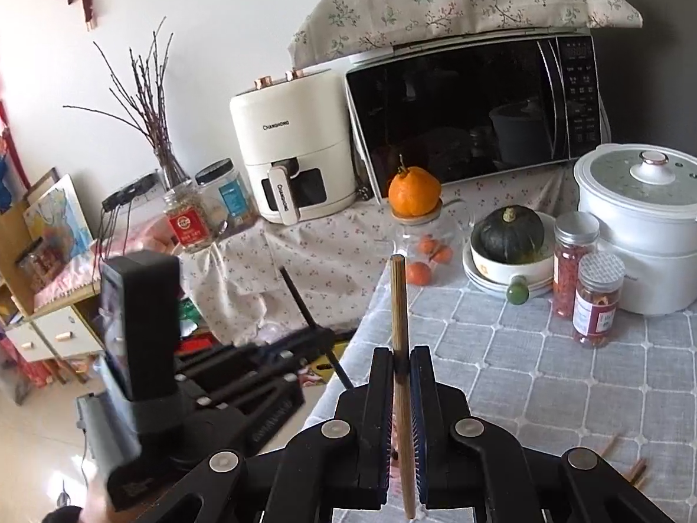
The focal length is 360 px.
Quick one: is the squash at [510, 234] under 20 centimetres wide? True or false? true
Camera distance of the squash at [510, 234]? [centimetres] 51.1
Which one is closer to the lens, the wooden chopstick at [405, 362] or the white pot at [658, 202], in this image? wooden chopstick
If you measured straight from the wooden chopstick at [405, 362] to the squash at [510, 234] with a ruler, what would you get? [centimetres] 42.8
